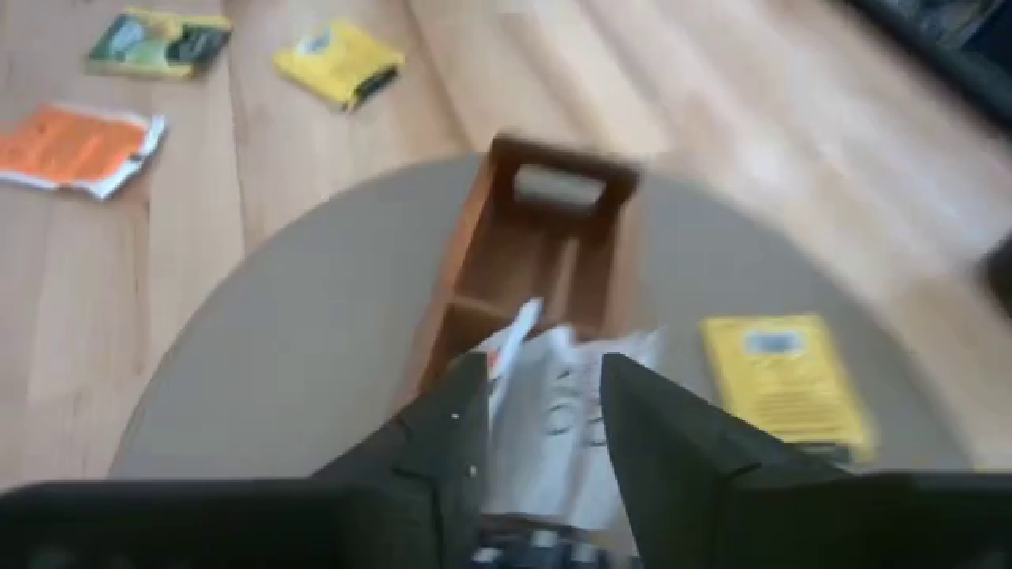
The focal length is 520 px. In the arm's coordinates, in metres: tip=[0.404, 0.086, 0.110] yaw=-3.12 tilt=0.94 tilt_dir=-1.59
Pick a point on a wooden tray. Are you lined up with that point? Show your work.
Wooden tray: at (543, 242)
Where the gripper would land if it went straight down: (525, 449)
Gap right in the image ≈ 0.018 m
Gap up in the image ≈ 0.124 m
Image right, in the arm's axes = (cos(yaw), sin(yaw)) = (cos(-3.12), sin(-3.12)) = (-1.000, -0.022)
Image up, in the arm's axes = (-sin(yaw), cos(yaw)) = (0.022, -1.000)
Move = gap right × image right + gap up × image up = 0.018 × (-1.000, -0.022) + 0.124 × (0.022, -1.000) = (-0.015, -0.124) m
Target = tip + move = (0.404, 0.086) + (-0.015, -0.124) = (0.389, -0.038) m
Distance to move = √((-0.015)² + (-0.124)²) = 0.125 m
Lined up (within 0.02 m)? 0.125 ≥ 0.02, so no
